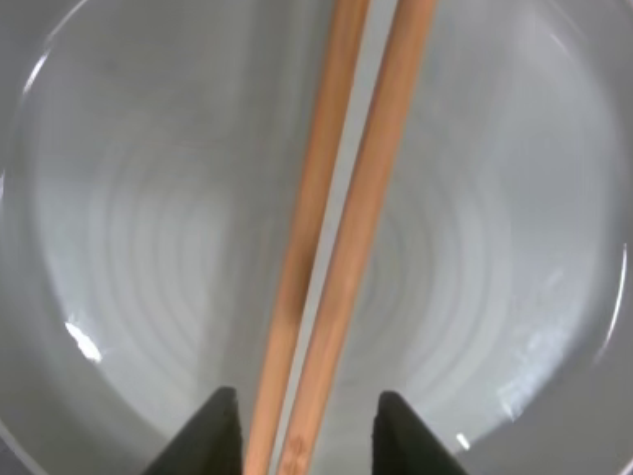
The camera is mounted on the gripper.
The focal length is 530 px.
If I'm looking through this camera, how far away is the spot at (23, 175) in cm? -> ~14.5cm.
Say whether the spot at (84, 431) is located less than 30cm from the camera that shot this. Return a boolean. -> True
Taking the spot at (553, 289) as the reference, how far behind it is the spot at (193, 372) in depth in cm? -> ~2.2cm.
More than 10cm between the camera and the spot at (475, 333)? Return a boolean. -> True
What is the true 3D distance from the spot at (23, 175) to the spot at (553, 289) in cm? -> ~14.6cm.
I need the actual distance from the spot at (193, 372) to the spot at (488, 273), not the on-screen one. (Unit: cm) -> ~8.9cm.
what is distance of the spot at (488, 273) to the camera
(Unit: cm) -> ~13.8cm.
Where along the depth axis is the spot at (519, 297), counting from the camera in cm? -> ~13.9cm.
